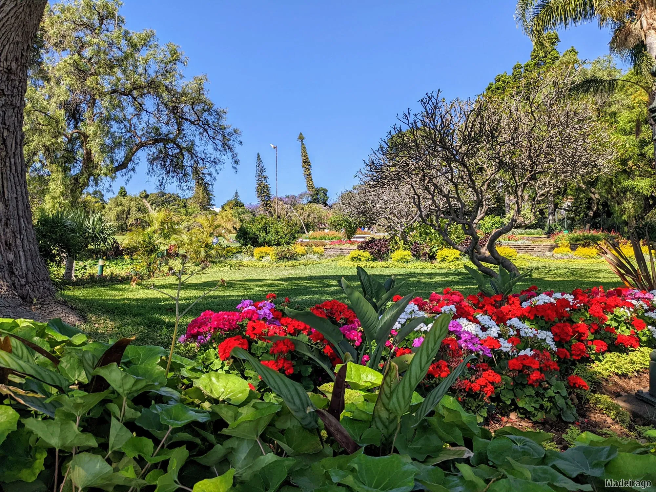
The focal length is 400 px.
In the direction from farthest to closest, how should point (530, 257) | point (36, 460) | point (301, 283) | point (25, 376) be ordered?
1. point (530, 257)
2. point (301, 283)
3. point (25, 376)
4. point (36, 460)

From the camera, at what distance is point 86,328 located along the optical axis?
438 centimetres

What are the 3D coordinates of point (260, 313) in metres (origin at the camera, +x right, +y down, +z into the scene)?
(-0.50, 0.50, 3.02)

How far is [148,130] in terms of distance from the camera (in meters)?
14.1

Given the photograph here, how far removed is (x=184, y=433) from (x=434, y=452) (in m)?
0.39

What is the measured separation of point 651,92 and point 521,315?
424 inches

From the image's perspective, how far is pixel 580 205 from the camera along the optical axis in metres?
25.2

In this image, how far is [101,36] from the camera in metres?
14.1

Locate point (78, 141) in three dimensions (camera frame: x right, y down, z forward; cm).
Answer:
(-875, -365, 1416)

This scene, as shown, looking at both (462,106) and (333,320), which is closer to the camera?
(333,320)

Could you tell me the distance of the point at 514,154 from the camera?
7188 mm

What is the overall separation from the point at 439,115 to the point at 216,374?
6332 mm

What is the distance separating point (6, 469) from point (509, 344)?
291cm

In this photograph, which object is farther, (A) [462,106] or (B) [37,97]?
(B) [37,97]

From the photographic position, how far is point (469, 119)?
22.1 ft

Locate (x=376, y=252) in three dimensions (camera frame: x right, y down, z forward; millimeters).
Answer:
(2110, 277, 17500)

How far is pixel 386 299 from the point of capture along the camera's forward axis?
8.03 feet

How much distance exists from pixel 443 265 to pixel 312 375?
11.7 metres

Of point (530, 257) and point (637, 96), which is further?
point (637, 96)

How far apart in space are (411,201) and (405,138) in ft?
24.5

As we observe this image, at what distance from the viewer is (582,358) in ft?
11.7

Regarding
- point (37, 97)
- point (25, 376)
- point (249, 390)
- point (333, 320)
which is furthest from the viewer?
point (37, 97)

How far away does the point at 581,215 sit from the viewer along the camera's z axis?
25.7 m
